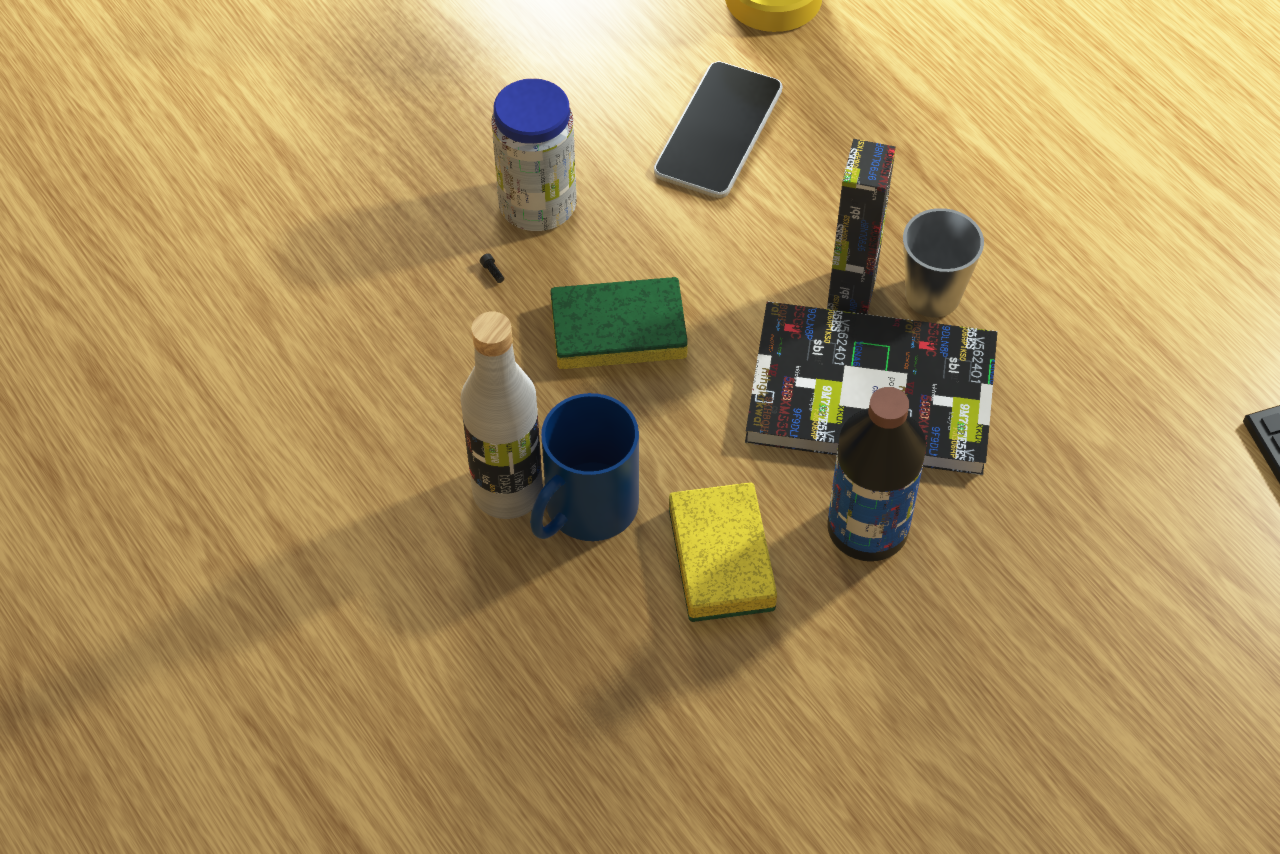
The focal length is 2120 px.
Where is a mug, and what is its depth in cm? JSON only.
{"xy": [588, 447], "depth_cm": 178.8}
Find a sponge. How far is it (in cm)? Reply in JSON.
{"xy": [618, 323], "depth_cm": 186.4}
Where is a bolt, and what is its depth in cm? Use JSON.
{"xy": [490, 265], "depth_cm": 191.7}
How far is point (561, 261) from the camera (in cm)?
193.2
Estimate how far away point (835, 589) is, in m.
1.74
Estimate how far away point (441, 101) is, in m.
2.04
